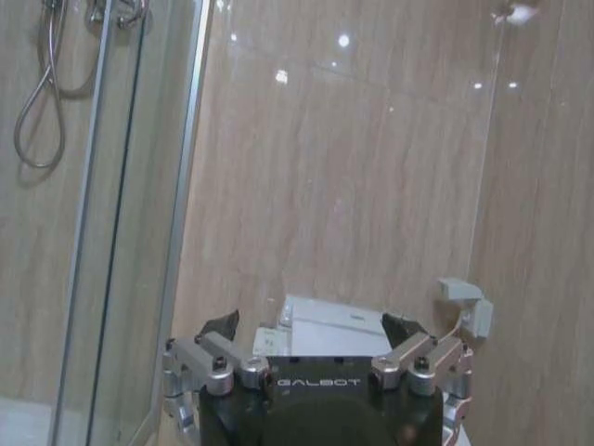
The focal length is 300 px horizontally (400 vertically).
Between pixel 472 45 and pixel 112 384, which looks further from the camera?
pixel 472 45

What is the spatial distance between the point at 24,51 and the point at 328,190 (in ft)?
3.49

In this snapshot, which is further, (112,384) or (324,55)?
(324,55)

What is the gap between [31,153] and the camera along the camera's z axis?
38.86 inches

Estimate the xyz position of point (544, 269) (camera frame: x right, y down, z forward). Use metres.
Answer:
(0.679, 0.083, 0.814)

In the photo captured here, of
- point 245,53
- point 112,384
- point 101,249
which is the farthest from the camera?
point 245,53

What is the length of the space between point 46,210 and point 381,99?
46.49 inches

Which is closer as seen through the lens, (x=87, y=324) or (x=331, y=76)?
(x=87, y=324)

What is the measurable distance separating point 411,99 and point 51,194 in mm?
1269

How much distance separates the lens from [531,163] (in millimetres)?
907

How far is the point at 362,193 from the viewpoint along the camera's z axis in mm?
1083

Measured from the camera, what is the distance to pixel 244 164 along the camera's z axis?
104.7cm

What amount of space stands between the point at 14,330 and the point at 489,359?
5.060ft

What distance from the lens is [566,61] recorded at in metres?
0.84

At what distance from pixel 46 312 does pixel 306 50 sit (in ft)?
3.56

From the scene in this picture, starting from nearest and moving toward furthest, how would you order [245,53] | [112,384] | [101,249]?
1. [101,249]
2. [112,384]
3. [245,53]

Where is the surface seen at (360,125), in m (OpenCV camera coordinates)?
(0.225, -0.279, 1.078)

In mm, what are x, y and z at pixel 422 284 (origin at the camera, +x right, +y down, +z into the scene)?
(460, 153, 1102)

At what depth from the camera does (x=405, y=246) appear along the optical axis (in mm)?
1099

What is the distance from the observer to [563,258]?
30.05 inches

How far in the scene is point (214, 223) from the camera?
3.410 feet

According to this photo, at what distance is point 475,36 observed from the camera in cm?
110.3

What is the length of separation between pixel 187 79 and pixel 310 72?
0.42 meters
